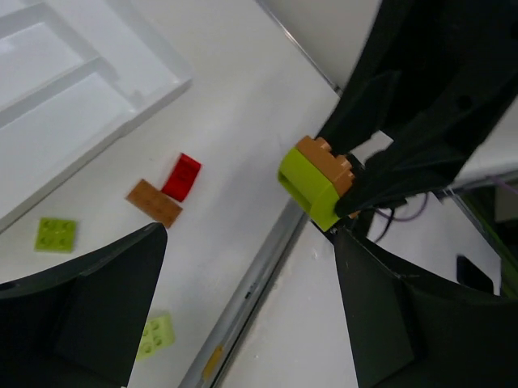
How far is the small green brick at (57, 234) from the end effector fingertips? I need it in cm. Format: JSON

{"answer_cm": 25.4}

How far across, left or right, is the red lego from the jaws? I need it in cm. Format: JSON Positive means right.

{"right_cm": -9.9}

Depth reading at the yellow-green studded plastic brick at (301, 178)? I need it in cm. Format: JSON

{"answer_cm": 16.7}

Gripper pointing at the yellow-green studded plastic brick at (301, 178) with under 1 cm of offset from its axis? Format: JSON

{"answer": false}

